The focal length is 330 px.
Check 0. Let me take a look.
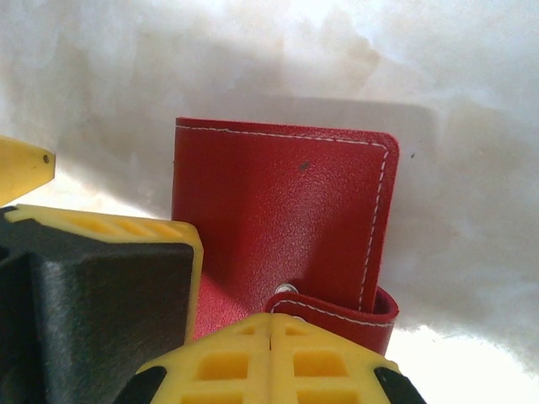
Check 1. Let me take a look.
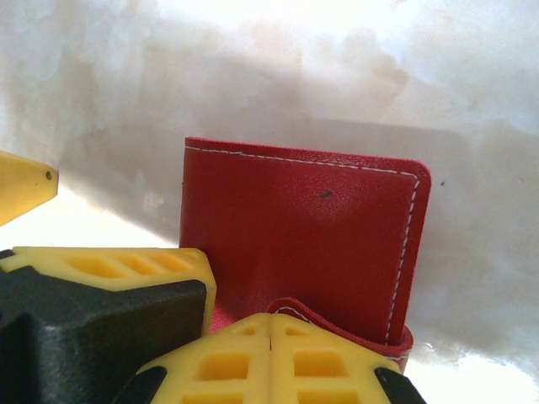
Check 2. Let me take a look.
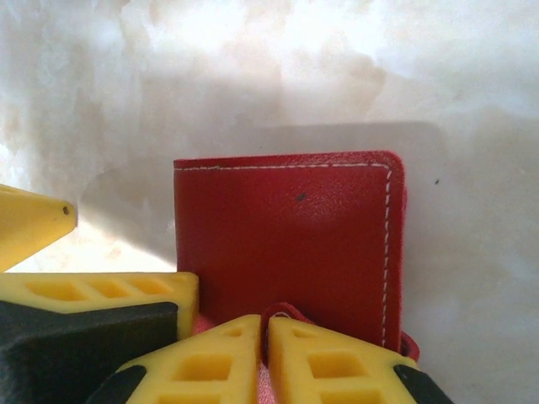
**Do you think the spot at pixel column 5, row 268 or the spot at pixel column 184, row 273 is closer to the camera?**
spot at pixel column 184, row 273

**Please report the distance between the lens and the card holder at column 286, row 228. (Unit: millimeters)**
91

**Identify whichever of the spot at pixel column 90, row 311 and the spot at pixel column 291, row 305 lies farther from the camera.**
spot at pixel column 291, row 305

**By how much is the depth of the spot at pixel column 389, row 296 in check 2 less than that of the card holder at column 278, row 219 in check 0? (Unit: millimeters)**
26

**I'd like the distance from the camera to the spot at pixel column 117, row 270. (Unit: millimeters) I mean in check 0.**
63

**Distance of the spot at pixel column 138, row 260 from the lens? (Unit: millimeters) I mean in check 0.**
67

